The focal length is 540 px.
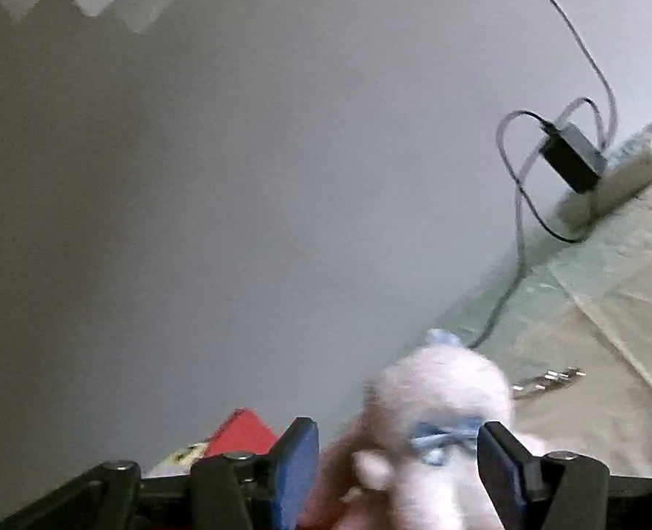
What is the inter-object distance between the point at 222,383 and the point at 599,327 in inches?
26.63

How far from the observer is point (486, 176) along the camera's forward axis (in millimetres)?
708

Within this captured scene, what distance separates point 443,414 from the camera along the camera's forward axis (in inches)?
10.07

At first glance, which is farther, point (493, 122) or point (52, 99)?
point (52, 99)

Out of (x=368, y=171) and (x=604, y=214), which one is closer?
(x=604, y=214)

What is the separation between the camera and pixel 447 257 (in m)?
0.747

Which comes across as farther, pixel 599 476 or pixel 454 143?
pixel 454 143

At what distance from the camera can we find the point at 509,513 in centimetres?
9.7

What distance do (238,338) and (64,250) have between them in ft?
1.227

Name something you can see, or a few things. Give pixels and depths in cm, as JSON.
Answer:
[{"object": "blue bow", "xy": [435, 451], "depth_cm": 24.9}]

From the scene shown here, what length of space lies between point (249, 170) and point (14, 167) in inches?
19.76

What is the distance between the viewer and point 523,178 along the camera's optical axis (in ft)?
2.279

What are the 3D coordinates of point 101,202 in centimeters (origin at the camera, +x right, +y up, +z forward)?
(-38.4, 10.9, 87.5)

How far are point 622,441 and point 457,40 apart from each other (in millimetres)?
600

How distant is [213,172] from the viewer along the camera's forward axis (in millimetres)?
811

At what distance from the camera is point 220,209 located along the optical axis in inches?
32.31

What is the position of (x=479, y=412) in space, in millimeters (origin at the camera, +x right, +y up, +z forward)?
(75, -73, 257)

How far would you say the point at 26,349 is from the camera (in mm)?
1007
